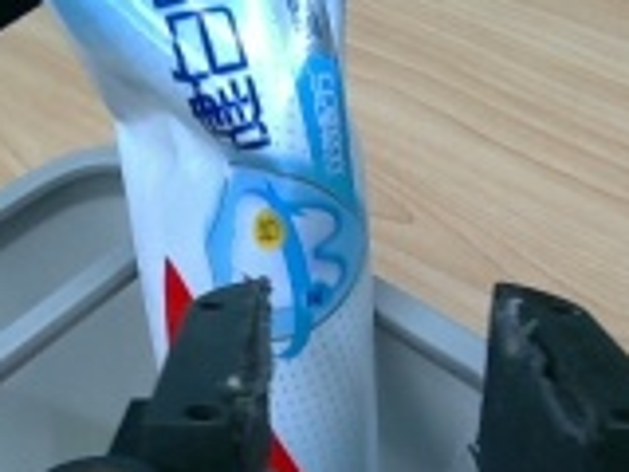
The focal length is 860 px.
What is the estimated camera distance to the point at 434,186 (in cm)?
31.3

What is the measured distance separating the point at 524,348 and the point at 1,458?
0.097m

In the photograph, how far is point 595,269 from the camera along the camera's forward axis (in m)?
0.274

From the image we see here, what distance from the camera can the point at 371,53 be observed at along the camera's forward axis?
0.377 meters

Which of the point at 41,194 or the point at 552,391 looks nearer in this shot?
the point at 552,391

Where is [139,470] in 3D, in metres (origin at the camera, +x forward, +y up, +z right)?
(0.071, -0.020, -0.015)

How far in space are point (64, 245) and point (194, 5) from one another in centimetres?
7.4

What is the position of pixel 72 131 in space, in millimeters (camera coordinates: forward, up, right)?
(379, 45, -105)

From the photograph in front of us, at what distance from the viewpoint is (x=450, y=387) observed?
5.12 inches

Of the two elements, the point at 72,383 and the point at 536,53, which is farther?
the point at 536,53

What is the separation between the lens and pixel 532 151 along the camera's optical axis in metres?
0.317

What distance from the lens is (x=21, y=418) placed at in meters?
0.146

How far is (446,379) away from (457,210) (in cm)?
17.8

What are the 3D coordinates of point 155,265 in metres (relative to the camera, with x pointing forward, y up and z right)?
(0.141, -0.005, -0.026)

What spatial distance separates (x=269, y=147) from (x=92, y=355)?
0.198ft

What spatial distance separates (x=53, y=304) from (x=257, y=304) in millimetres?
67

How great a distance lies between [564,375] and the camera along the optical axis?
0.261ft

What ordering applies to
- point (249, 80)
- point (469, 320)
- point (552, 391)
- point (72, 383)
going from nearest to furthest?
point (552, 391) < point (249, 80) < point (72, 383) < point (469, 320)

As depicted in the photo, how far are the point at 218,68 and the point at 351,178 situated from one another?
0.076ft

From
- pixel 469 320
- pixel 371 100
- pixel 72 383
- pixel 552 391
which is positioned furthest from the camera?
pixel 371 100

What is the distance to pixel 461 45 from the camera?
1.208 ft

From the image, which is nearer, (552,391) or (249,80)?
(552,391)

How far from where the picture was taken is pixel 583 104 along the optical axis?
1.082ft
